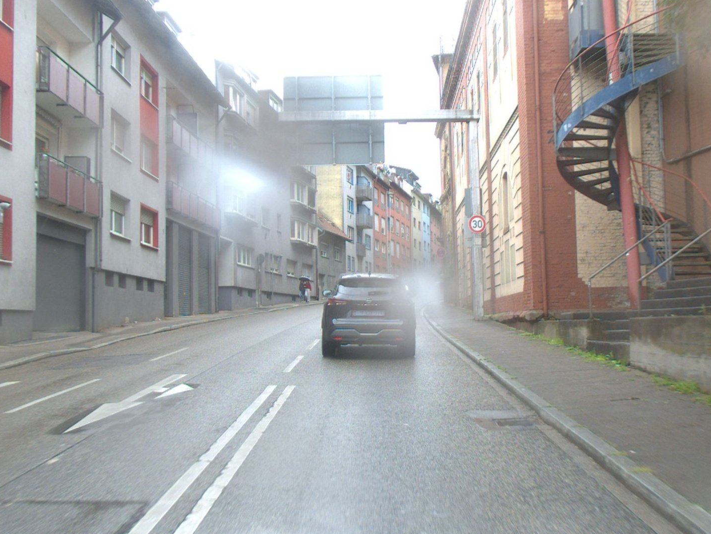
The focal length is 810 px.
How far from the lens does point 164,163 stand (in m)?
34.4

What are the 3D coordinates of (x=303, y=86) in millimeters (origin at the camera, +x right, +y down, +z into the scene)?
(-1820, -5985, 28170)

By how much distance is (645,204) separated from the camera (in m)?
19.5

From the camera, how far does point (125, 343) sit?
915 inches

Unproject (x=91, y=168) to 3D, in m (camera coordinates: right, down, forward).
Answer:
(-8.41, -3.01, 26.06)

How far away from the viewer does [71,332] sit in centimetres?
2474

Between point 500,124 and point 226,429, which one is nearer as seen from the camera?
point 226,429

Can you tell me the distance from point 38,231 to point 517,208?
12.8 meters

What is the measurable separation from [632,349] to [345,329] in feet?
17.0

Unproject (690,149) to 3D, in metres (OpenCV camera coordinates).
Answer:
(7.78, -2.60, 18.39)

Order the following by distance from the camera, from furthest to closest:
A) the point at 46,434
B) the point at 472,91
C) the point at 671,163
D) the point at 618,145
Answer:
the point at 472,91, the point at 671,163, the point at 618,145, the point at 46,434

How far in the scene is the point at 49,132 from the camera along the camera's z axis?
80.3 ft

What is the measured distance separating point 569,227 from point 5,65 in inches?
560

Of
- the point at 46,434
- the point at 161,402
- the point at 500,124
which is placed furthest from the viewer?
the point at 500,124

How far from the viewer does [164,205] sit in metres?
34.2

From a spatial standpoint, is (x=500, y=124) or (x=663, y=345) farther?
(x=500, y=124)

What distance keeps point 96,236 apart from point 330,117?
847 centimetres

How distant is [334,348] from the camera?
14.7 m

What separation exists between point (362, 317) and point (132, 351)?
7.51 meters

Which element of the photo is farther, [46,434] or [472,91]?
[472,91]

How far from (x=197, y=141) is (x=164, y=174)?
17.7 ft

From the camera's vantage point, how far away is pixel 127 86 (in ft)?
96.8

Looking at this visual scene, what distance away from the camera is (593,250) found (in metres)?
19.5
